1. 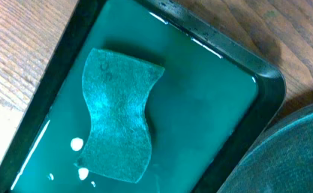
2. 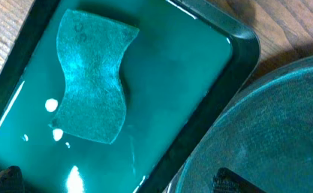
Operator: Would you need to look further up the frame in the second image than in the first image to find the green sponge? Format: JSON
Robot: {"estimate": "yes"}
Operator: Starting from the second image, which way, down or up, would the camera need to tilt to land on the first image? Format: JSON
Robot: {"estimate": "up"}
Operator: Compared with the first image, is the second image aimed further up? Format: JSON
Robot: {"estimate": "no"}
